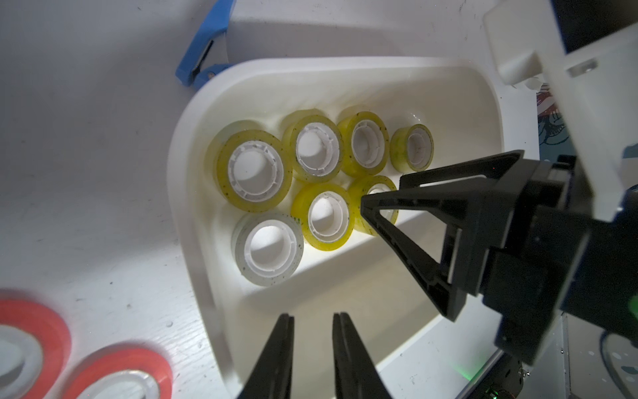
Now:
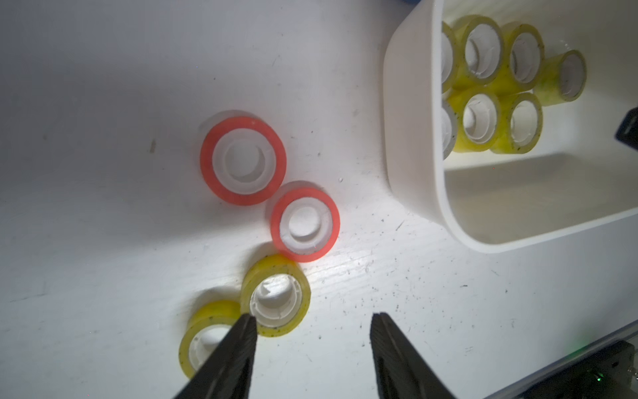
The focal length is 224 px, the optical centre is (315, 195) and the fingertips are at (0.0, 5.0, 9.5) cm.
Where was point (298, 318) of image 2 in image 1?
out of view
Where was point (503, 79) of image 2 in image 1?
[349, 169]
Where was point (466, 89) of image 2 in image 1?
[309, 189]
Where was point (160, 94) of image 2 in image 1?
out of view
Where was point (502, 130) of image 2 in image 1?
[356, 220]
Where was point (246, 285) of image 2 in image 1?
out of view
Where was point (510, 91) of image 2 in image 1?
[359, 178]
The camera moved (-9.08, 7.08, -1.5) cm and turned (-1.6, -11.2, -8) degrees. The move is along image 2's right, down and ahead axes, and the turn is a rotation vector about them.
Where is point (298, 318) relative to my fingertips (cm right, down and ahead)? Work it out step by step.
Match in image 1: out of view, so can't triangulate
Estimated depth ~ 15.6 cm
Right of the camera ~ -1.2 cm
Down from the camera ~ 8.0 cm
Offset = (right, down, depth) - fingertips = (-1.2, 8.0, 15.6) - (0.0, 5.0, 9.5) = (-1.2, 3.0, 6.1) cm
Between the fingers? no
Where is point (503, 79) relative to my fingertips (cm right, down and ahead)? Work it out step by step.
Match in image 1: (349, 169)
Lens distortion: small
Without the rotation = (349, 169) rotated by (1.6, 11.2, 8) degrees = (400, 170)
Parallax in x = 400 - 503 = -103 px
Pixels from centre = 400 - 315 = 85 px
Depth = (focal length * move right - pixels from centre * move ahead) / parallax = (224 * (-9.08) - 85 * (-1.5)) / (-103) = (-2033.92 - (-127.5)) / (-103) = -1906.42 / (-103) = 18.5 cm
Right of the camera ~ 15.6 cm
Down from the camera ~ -9.0 cm
Offset = (right, down, depth) - fingertips = (15.6, -9.0, 18.5) - (0.0, 5.0, 9.5) = (15.6, -14.0, 9.0) cm
Between the fingers? no
